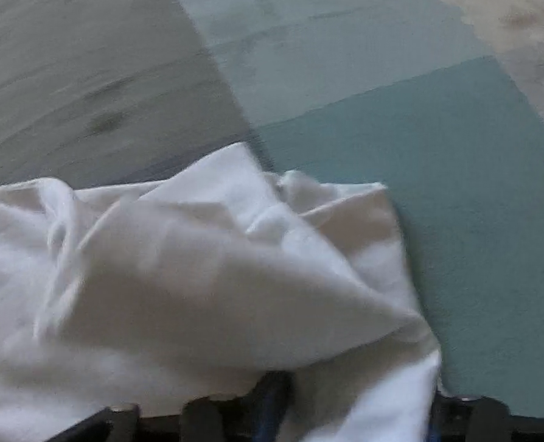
i need the depth for the bed sheet at 476,164
No need to be exact.
9 inches
Report the depth value at pixel 404,262. No need to be exact.
8 inches
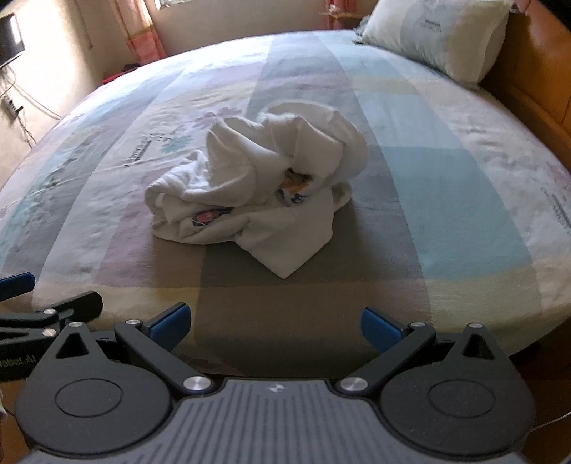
i need the depth for the crumpled white garment at 256,182
No need to be exact.
9 inches
Report the depth value at pixel 375,201. No need to be exact.
13 inches
